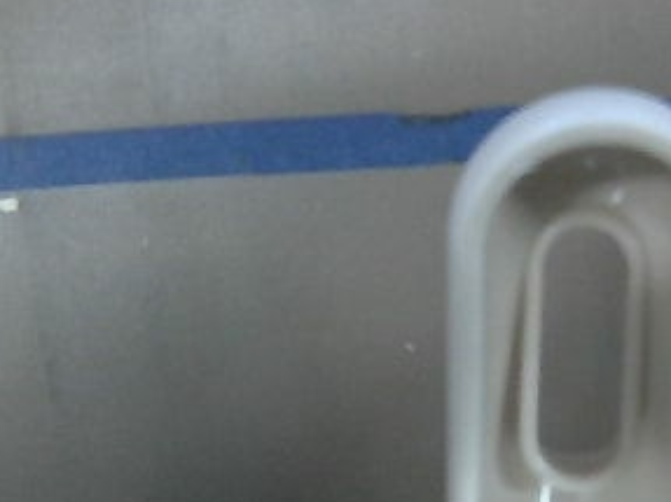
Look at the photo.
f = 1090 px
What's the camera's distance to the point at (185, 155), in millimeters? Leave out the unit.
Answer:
213
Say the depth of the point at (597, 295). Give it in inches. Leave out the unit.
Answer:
7.9
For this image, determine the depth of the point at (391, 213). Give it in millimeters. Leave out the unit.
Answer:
207
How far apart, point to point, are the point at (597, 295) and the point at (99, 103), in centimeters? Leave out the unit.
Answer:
9.9
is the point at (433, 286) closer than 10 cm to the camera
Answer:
No
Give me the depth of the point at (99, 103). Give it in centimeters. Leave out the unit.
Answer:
21.6
